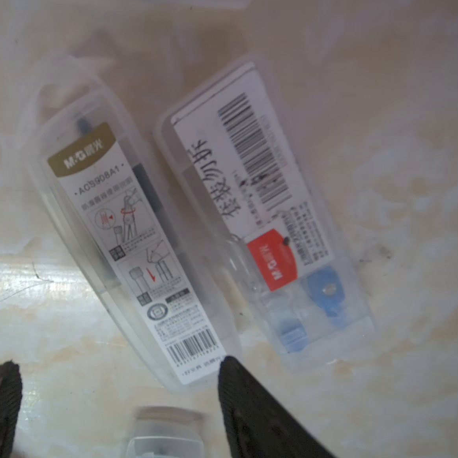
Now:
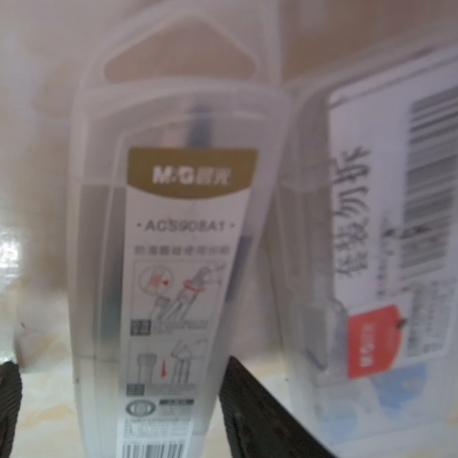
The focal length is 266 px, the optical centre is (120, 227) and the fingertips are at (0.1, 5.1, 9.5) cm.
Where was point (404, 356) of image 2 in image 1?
[302, 265]
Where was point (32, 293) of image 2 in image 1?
[43, 249]
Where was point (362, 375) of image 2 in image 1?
[280, 286]
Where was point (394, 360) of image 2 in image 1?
[297, 269]
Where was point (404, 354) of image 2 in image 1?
[301, 263]
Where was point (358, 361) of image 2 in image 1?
[271, 276]
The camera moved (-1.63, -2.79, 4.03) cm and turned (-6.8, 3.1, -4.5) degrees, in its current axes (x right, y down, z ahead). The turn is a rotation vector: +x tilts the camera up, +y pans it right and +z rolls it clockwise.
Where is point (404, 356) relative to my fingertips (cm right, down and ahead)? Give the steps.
Match in image 1: (302, 265)
Lens distortion: small
With the camera's turn undone = (302, 265) rotated by (6.8, -3.1, 4.5) degrees = (277, 245)
Disparity in x = 277 - 404 = -127 px
Pixels from centre = 277 - 120 = 157 px
Depth = (focal length * move right - pixels from centre * move ahead) / disparity = (266 * (-1.63) - 157 * 4.03) / (-127) = (-433.58 - 632.71) / (-127) = -1066.29 / (-127) = 8.4 cm
Right of the camera: about 9.1 cm
Down from the camera: about 3.8 cm
Offset = (right, down, depth) - fingertips = (9.1, 3.8, 8.4) - (0.1, 5.1, 9.5) = (9.0, -1.3, -1.1) cm
Between the fingers? no
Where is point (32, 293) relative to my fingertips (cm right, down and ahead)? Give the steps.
Match in image 1: (43, 249)
Lens distortion: small
With the camera's turn undone = (43, 249) rotated by (6.8, -3.1, 4.5) degrees = (27, 211)
Disparity in y = 211 - 293 = -82 px
Pixels from centre = 211 - 227 = -16 px
Depth = (focal length * move down - pixels from centre * move ahead) / disparity = (266 * (-2.79) - (-16) * 4.03) / (-82) = (-742.14 - (-64.48)) / (-82) = -677.66 / (-82) = 8.3 cm
Right of the camera: about -2.7 cm
Down from the camera: about 1.9 cm
Offset = (right, down, depth) - fingertips = (-2.7, 1.9, 8.3) - (0.1, 5.1, 9.5) = (-2.8, -3.2, -1.2) cm
Between the fingers? no
